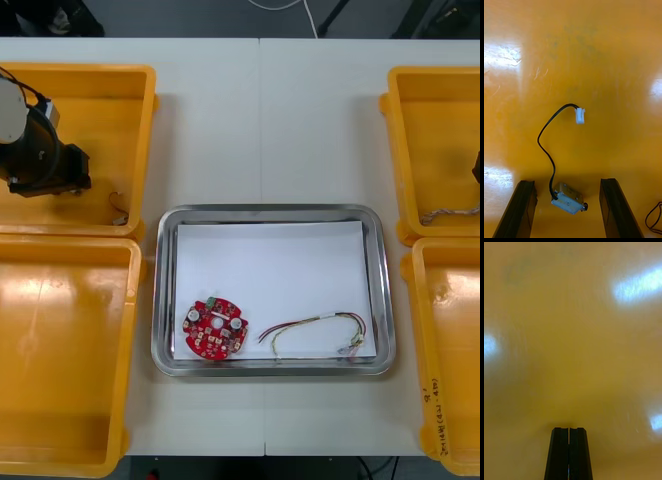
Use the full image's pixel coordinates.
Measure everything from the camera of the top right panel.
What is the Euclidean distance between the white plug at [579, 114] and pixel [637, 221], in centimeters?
Approximately 10.7 centimeters.

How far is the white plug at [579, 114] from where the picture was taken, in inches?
Approximately 3.5 inches.

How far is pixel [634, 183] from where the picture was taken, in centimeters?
Approximately 11.0 centimeters.

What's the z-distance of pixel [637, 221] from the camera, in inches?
Approximately 4.7 inches.

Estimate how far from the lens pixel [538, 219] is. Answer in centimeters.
Approximately 10.8 centimeters.

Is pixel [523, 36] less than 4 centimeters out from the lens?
No.

